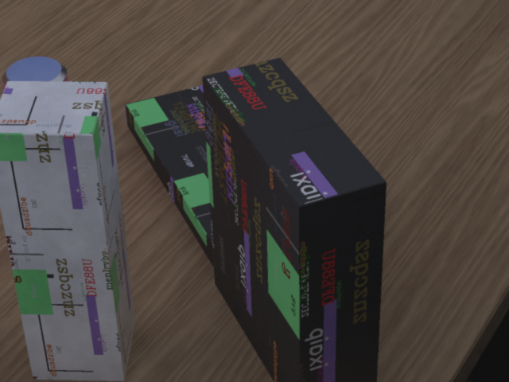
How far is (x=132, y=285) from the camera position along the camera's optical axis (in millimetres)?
1003

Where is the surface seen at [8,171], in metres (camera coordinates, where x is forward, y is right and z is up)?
(0.804, -0.160, 0.013)

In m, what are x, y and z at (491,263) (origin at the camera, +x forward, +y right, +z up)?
(1.012, 0.194, -0.059)

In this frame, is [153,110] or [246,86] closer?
[246,86]

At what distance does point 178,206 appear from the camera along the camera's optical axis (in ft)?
3.526

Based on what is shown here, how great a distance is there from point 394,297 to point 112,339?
0.764 ft

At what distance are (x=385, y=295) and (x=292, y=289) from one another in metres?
0.189

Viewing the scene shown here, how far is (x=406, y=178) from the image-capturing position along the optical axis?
1107 mm

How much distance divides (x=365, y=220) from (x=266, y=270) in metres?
0.100

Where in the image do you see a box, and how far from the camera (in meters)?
(66, 228), 0.830 meters

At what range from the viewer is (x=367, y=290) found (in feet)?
2.712

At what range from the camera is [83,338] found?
2.927ft

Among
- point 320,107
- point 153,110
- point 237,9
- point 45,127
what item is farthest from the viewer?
point 237,9

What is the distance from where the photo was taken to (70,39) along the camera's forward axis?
131.7 centimetres

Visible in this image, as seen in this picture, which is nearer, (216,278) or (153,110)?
(216,278)

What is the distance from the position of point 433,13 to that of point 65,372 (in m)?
0.632

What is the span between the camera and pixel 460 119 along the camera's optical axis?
1.178 metres

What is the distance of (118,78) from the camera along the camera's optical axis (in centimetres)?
125.3
